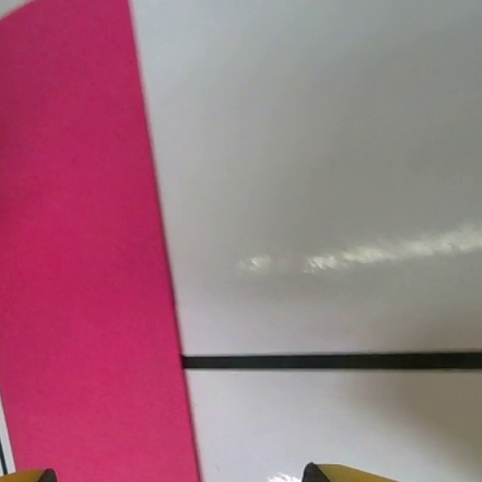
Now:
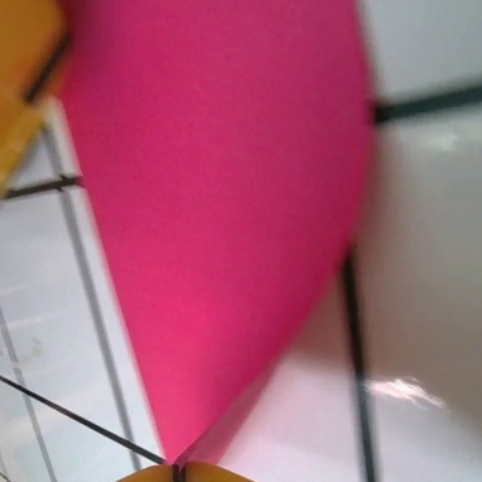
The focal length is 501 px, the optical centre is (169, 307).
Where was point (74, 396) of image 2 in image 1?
out of view
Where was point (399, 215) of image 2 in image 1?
[201, 421]
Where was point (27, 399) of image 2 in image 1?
out of view
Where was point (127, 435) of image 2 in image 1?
out of view
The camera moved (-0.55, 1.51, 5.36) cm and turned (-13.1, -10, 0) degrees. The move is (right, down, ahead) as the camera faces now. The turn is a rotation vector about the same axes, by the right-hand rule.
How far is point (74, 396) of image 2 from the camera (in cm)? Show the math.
Same point in image 1: out of view, so can't triangulate
Depth ~ 22.0 cm
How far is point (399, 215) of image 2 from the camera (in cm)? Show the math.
Same point in image 1: (201, 421)
Lens distortion: small
With the camera's turn undone = (201, 421) rotated by (13.1, 10, 0) degrees = (289, 306)
Disparity in x = 289 - 399 = -110 px
Pixels from centre = 289 - 169 = 120 px
Depth = (focal length * move right - pixels from centre * move ahead) / disparity = (501 * (-0.55) - 120 * 5.36) / (-110) = (-275.55 - 643.2) / (-110) = -918.75 / (-110) = 8.4 cm
